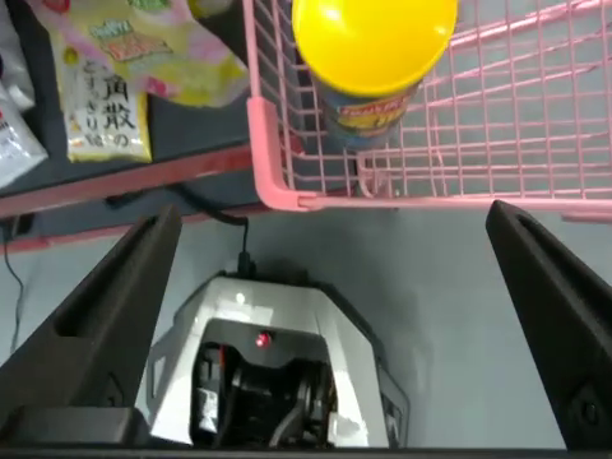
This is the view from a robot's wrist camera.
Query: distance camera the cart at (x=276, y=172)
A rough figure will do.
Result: 30 centimeters
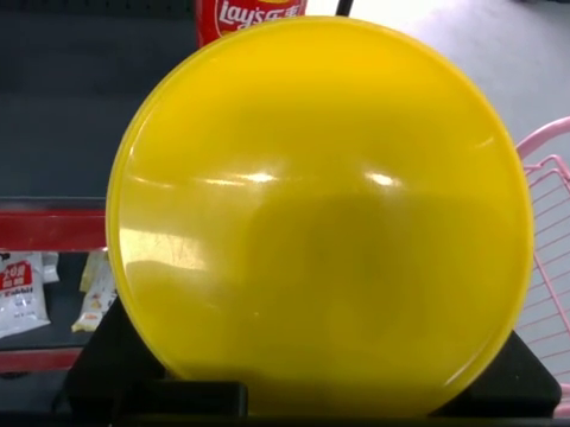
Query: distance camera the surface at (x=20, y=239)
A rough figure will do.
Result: 30 centimeters
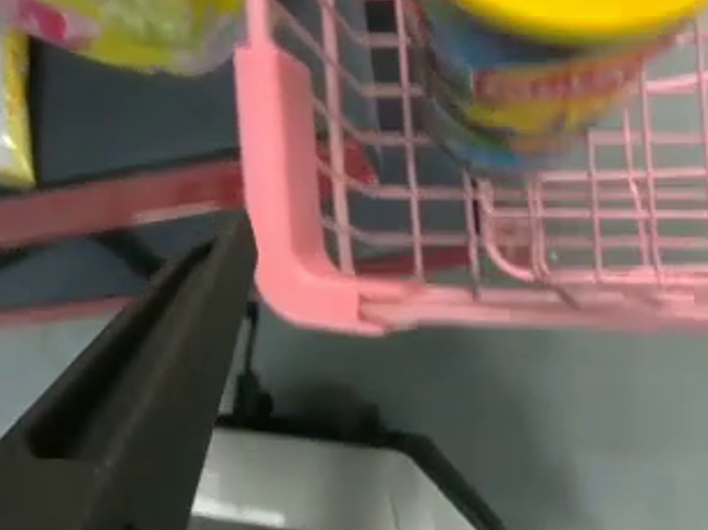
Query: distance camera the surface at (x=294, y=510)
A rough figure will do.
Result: 80 centimeters
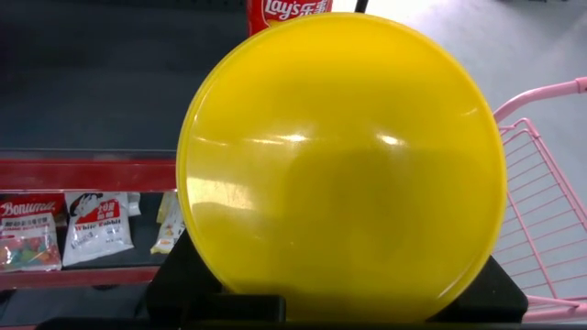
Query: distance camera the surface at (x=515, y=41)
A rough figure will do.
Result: 233 centimeters
